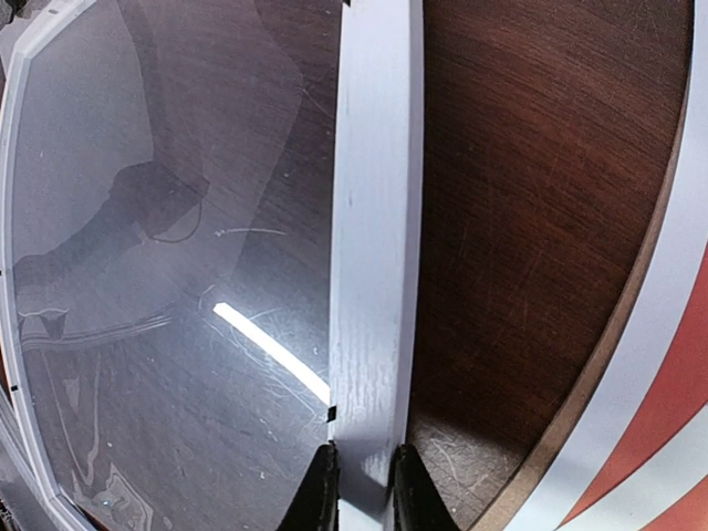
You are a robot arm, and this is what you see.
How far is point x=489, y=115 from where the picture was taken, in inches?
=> Approx. 3.8 in.
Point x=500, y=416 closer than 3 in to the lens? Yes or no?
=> No.
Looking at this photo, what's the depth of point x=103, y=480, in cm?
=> Approx. 18.6 cm.
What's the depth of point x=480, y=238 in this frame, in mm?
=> Approx. 99 mm.
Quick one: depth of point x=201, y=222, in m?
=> Approx. 0.132 m.
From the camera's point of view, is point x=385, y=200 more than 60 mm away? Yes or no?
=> Yes.
